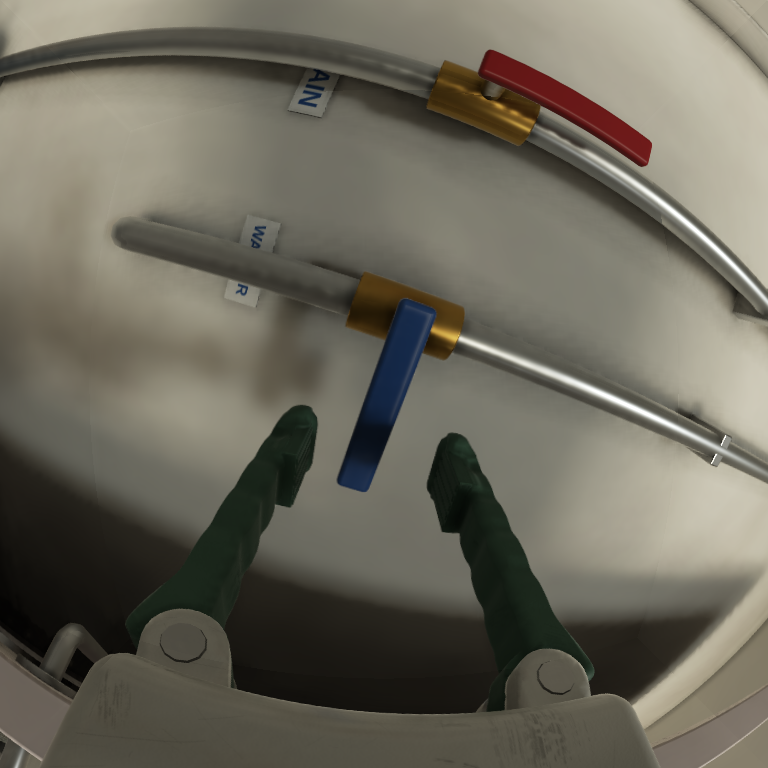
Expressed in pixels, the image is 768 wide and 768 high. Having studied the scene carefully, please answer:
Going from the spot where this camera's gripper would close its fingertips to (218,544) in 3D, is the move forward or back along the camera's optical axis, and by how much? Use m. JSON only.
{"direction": "back", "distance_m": 0.091}

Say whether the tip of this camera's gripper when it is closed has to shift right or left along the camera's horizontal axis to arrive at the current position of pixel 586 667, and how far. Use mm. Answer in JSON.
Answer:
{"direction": "right", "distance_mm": 52}

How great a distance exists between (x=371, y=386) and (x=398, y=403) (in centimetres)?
1.5

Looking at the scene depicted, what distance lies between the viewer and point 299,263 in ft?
0.645

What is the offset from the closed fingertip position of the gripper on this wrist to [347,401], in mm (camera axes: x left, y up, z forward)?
(22, 20, 94)

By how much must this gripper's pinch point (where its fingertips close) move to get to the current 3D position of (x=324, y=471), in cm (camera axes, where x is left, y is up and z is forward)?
(4.2, -3.6, 11.1)

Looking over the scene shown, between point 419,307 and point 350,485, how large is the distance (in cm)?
9.7

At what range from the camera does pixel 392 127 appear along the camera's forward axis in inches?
8.27

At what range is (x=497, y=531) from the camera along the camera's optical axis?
114 millimetres

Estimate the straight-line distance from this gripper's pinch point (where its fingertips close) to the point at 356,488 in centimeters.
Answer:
3.0

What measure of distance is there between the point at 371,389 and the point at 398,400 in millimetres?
14

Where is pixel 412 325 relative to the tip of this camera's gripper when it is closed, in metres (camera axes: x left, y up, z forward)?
(-0.017, 0.058, -0.008)

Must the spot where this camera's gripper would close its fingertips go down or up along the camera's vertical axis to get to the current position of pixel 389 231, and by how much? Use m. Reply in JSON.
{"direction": "up", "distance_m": 0.133}

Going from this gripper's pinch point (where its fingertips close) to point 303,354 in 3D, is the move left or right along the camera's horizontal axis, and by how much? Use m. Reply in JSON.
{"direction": "left", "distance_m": 0.052}

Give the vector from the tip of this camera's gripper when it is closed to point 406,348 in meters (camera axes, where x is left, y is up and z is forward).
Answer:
(-0.015, 0.048, -0.005)

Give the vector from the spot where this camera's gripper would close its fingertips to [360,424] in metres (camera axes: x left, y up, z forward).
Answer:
(0.007, 0.013, 0.007)

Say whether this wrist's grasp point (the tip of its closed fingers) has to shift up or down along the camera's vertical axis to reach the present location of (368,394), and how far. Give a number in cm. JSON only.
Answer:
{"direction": "up", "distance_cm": 2.7}

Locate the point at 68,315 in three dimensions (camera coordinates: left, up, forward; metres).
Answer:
(0.274, 0.060, 0.241)

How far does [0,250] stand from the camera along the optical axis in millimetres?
216

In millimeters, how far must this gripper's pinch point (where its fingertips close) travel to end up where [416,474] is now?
123
